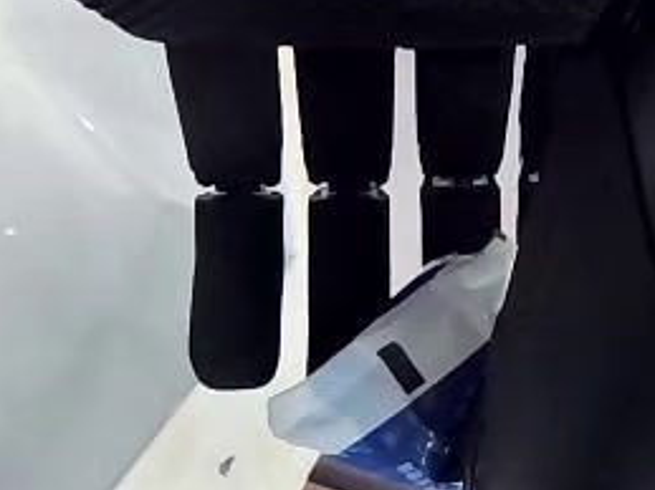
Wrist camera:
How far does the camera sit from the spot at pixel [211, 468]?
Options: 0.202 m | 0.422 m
0.422 m

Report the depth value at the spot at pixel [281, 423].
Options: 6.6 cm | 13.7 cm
13.7 cm

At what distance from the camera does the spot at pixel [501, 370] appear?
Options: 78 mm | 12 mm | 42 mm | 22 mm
78 mm

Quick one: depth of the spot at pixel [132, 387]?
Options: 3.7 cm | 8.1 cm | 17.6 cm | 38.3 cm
38.3 cm

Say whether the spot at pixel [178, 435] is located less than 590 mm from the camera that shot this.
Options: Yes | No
Yes

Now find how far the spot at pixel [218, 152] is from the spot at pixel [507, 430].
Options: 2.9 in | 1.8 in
2.9 in

